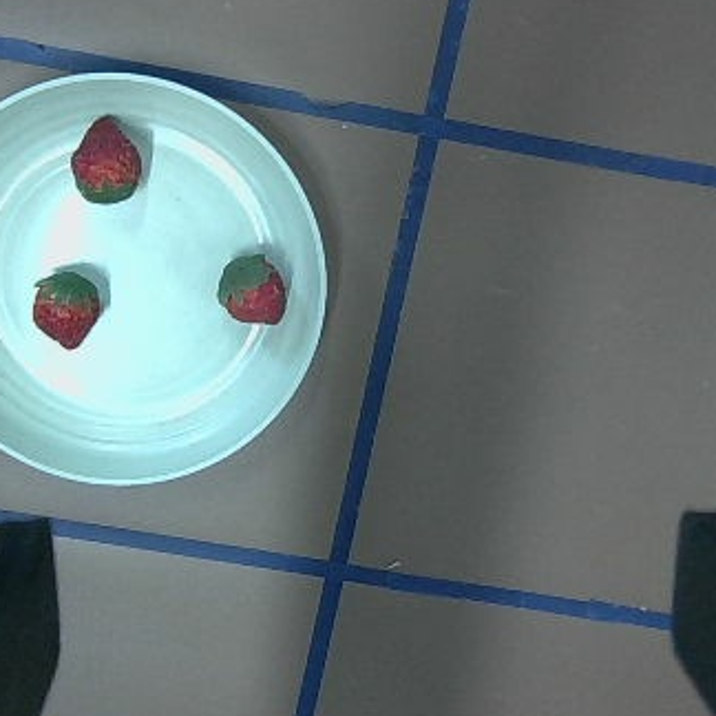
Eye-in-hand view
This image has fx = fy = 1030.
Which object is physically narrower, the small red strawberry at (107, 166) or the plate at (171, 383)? small red strawberry
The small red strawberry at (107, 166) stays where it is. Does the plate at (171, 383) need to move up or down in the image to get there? up
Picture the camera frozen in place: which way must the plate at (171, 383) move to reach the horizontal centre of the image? right
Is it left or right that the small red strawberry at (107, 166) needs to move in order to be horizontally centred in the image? right
